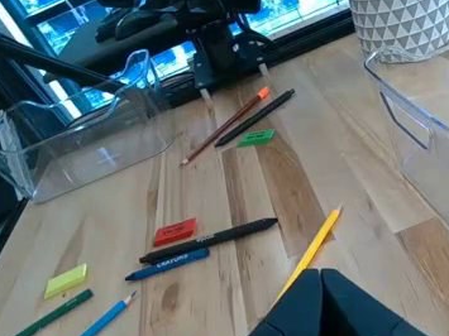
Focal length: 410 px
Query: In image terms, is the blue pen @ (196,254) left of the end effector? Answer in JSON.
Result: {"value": true}
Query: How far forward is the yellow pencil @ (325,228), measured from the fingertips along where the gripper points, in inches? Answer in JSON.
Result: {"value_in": 9}
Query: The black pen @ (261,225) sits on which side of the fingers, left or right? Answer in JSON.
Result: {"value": "left"}
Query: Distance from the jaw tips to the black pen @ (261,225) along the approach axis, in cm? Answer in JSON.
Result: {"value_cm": 27}
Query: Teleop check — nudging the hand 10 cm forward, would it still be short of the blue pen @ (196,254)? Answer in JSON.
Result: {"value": true}
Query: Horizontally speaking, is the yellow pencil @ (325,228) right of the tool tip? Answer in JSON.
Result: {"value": true}
